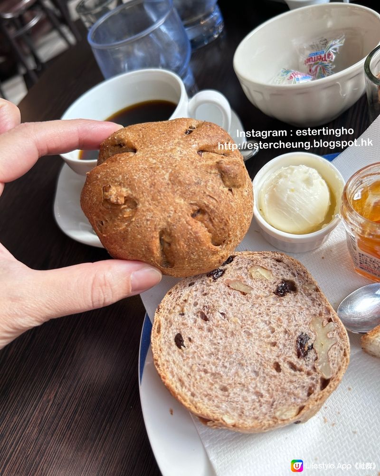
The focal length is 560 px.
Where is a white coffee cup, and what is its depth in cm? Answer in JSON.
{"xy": [142, 93], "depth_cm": 39.3}
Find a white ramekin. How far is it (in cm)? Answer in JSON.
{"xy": [293, 238], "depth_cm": 31.4}
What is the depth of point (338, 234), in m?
0.33
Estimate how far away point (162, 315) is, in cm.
31.2
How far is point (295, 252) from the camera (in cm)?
32.9
